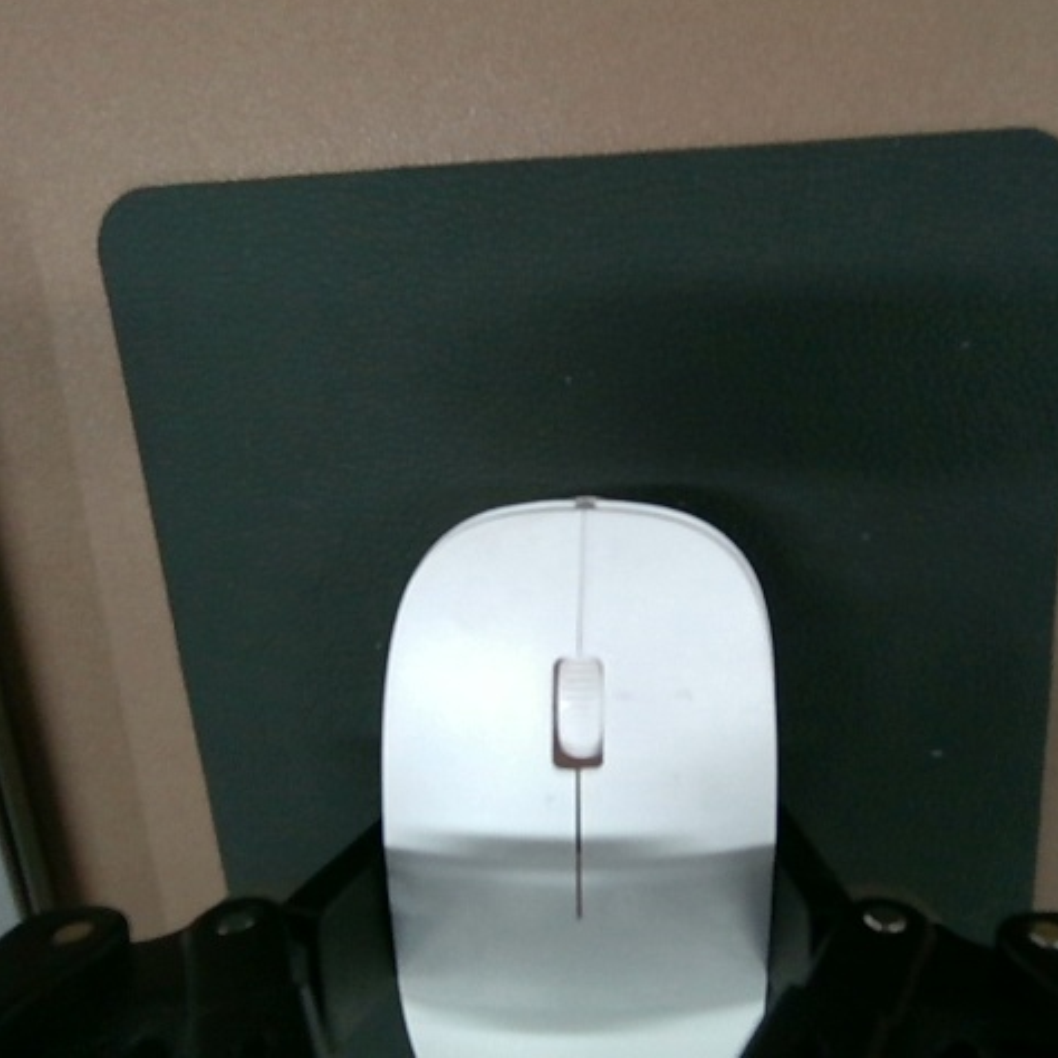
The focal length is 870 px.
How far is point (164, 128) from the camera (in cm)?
14.0
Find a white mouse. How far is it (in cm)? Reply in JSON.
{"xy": [581, 733], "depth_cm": 11.8}
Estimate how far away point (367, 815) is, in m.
0.17
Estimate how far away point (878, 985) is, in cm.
9.6
